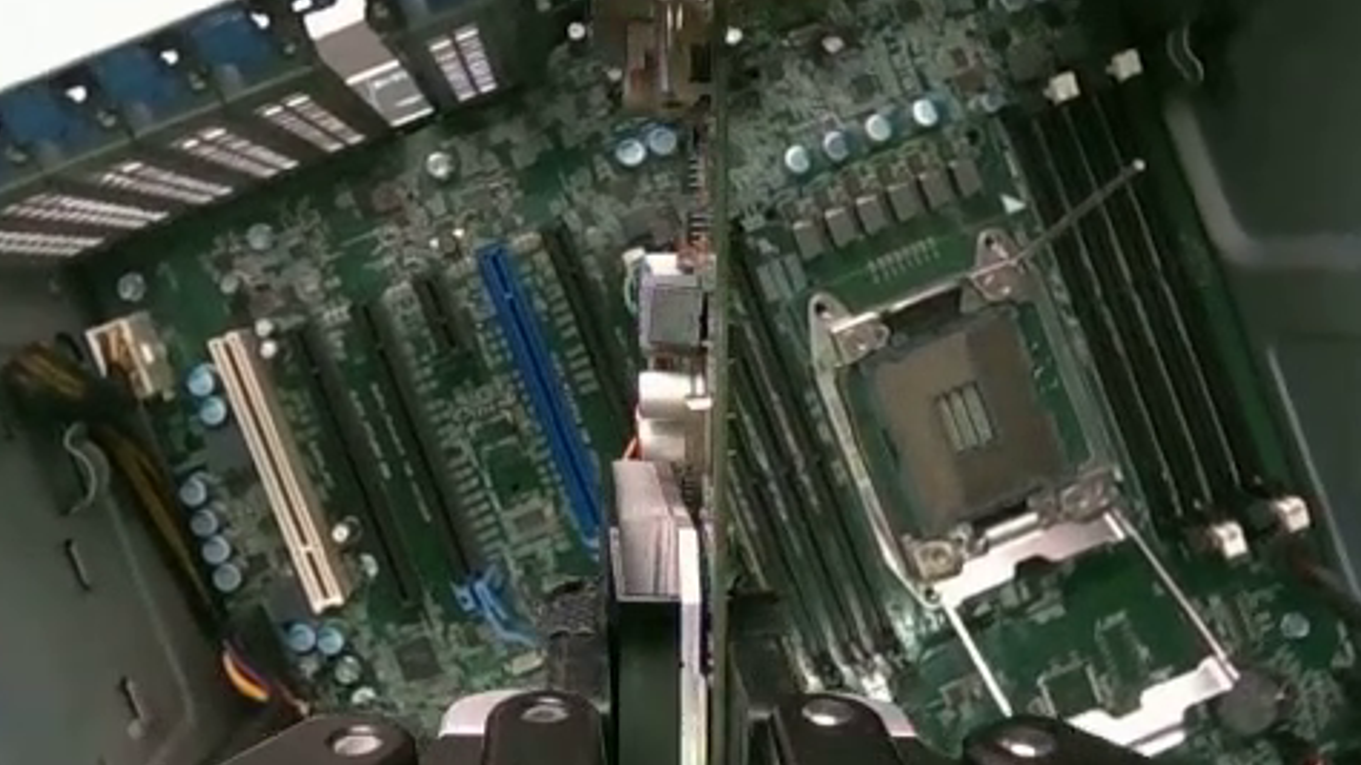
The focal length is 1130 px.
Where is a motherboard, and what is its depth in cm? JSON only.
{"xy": [1010, 471], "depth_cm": 34.2}
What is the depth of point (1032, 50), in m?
0.34
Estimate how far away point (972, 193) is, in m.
0.34
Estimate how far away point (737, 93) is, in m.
0.34
